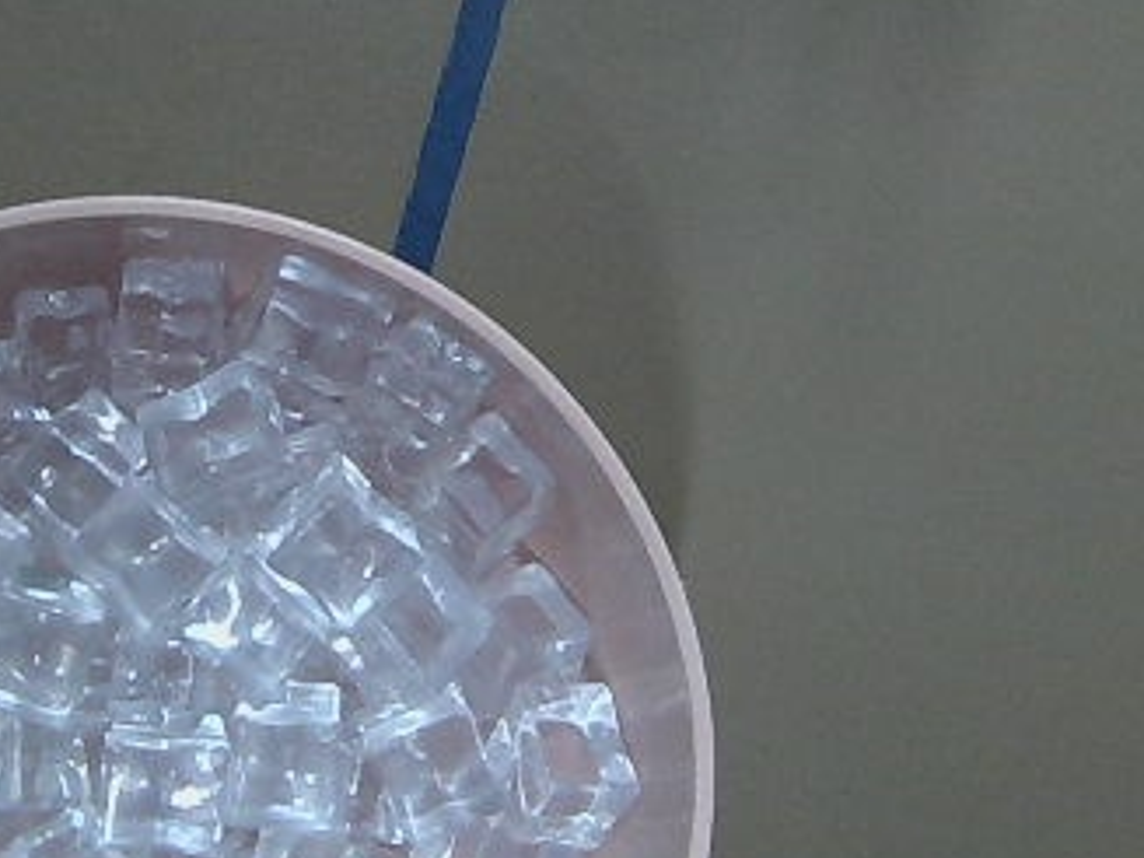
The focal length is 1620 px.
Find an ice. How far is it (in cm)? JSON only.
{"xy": [578, 779], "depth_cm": 32.1}
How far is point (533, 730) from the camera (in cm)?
32.5
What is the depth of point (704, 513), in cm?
37.6
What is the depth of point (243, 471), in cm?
32.1
